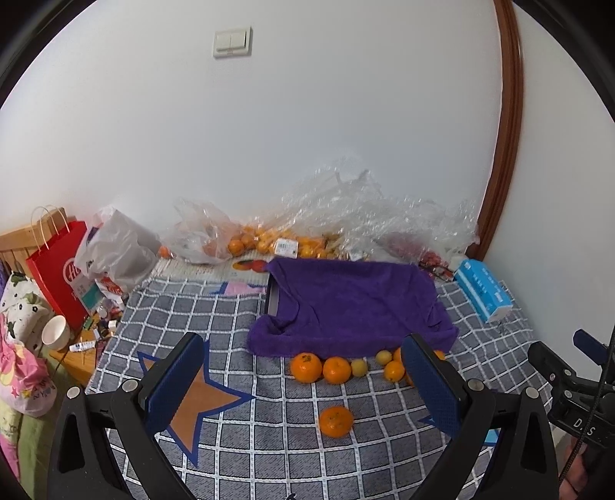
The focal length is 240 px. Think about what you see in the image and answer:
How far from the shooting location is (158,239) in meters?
0.61

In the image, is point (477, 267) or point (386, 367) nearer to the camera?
point (386, 367)

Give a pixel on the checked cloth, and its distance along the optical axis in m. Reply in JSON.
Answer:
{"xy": [269, 454], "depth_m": 0.209}

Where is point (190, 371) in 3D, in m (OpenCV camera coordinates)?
(-0.049, 0.046, 0.088)

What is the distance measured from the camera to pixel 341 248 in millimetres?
518

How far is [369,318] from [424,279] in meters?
0.17

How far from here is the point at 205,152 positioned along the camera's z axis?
1.601ft

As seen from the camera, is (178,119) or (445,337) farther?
(178,119)

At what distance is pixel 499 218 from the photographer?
0.56 metres

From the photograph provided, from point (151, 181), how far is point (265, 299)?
0.46 meters

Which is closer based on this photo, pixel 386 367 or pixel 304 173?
pixel 386 367

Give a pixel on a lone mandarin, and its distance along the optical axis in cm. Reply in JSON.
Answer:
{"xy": [335, 421], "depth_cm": 23.0}

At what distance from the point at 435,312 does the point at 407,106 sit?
0.48m

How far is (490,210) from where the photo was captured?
569 millimetres

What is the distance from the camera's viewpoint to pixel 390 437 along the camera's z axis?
229mm

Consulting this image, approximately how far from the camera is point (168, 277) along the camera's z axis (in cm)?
44.3

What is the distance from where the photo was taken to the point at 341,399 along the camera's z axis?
11.17 inches

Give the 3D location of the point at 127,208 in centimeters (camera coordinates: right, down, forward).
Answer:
(-52.0, -17.3, 54.2)

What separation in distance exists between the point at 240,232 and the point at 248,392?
388 millimetres

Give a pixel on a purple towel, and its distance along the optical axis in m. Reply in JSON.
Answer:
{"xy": [354, 304], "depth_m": 0.433}
